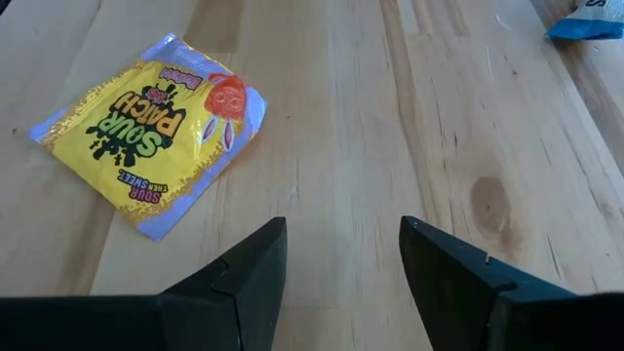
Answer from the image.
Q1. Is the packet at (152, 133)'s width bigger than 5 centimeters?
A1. yes

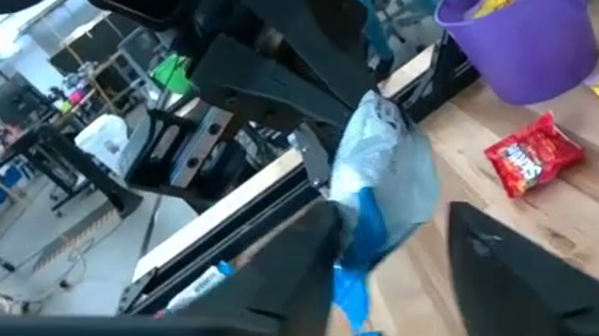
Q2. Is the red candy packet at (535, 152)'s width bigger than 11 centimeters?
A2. no

